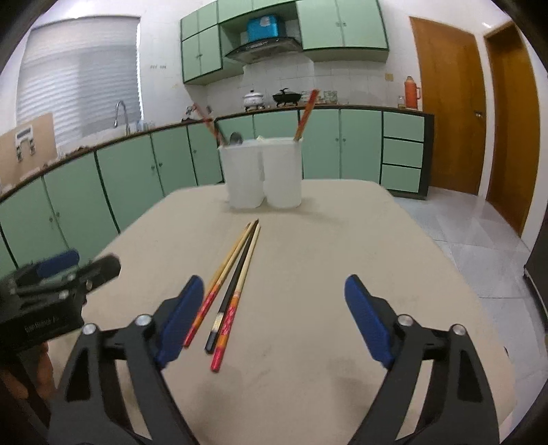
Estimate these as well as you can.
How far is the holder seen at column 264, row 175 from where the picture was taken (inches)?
14.8 in
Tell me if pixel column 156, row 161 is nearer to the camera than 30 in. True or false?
false
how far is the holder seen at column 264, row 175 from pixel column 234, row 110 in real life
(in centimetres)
252.9 cm
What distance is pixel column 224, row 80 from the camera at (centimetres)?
225.9 cm
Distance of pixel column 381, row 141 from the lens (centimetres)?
149.7 cm
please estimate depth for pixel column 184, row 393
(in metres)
0.111 m
